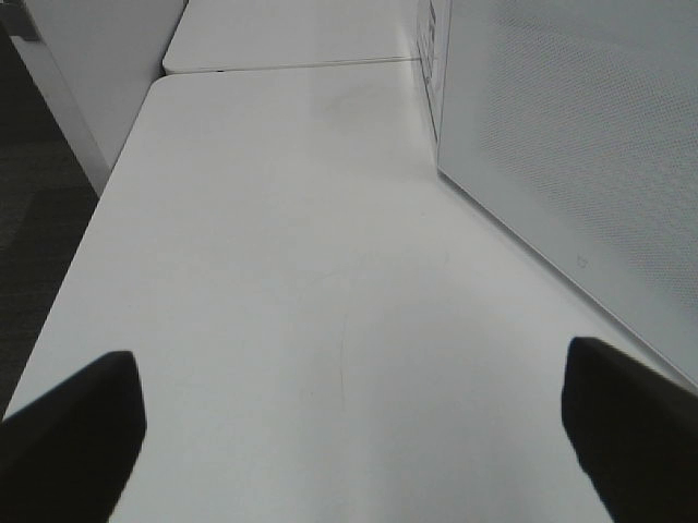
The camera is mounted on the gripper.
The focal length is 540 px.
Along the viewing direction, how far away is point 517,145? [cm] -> 43.2
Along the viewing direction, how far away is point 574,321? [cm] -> 43.1
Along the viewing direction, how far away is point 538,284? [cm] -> 45.8
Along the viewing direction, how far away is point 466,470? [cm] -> 35.5
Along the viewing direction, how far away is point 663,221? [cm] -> 34.1
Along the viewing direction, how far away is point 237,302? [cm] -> 46.3
